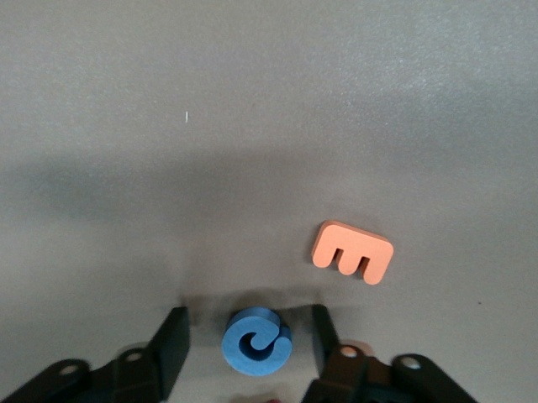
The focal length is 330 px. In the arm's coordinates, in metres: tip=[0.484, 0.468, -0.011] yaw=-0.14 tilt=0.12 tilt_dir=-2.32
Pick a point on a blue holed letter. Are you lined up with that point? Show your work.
Blue holed letter: at (256, 344)
Spot straight below the gripper: (249, 321)
Offset right in the image ≈ 0.005 m
Offset up in the image ≈ -0.002 m
Image right, in the arm's axes = (cos(yaw), sin(yaw)) = (cos(-0.14), sin(-0.14)) = (0.990, -0.140)
Image up, in the arm's axes = (-sin(yaw), cos(yaw)) = (0.140, 0.990)
Move = offset right × image right + offset up × image up = 0.005 × (0.990, -0.140) + (-0.002) × (0.140, 0.990) = (0.005, -0.003) m
New position = tip + move = (0.484, 0.468) + (0.005, -0.003) = (0.489, 0.465) m
Distance to move = √(0.005² + (-0.003)²) = 0.006 m
Lined up (within 0.02 m)? 0.006 < 0.02, so yes
